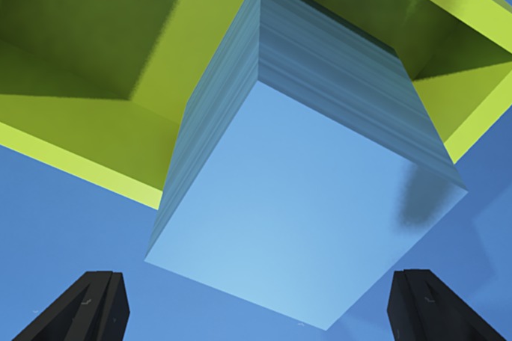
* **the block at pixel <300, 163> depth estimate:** 75 mm
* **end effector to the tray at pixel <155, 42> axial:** 63 mm
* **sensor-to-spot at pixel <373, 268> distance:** 88 mm
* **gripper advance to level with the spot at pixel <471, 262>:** 68 mm
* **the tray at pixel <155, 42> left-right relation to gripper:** Left
